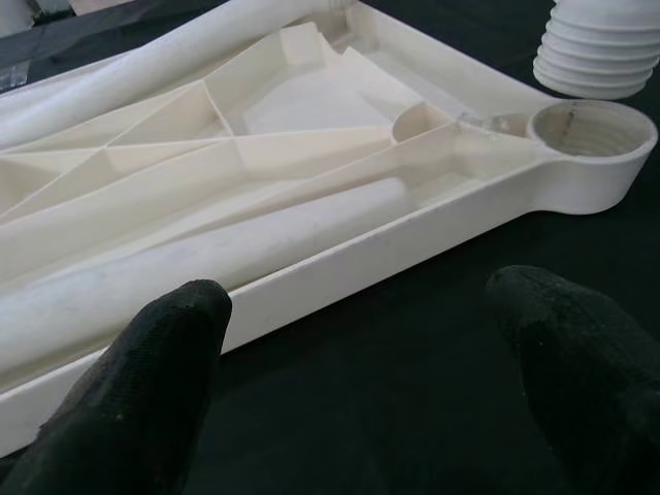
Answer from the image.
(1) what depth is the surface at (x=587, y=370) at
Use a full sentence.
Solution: In this image, the depth of the surface at (x=587, y=370) is roughly 64 mm.
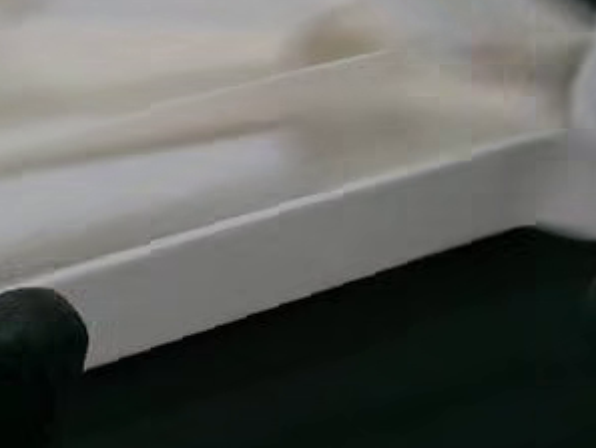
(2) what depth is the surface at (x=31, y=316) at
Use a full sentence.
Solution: In this image, the depth of the surface at (x=31, y=316) is roughly 87 mm.
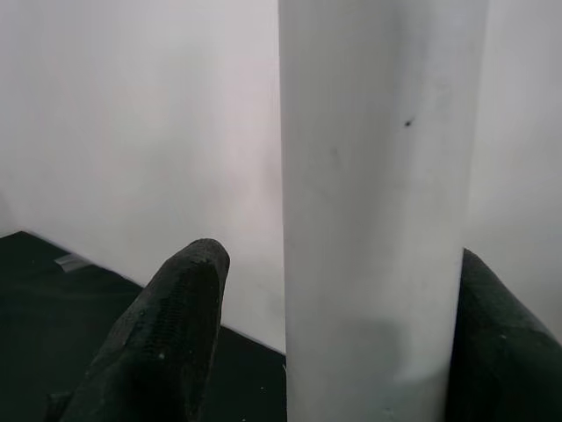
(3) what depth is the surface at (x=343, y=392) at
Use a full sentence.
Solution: In this image, the depth of the surface at (x=343, y=392) is roughly 64 mm.
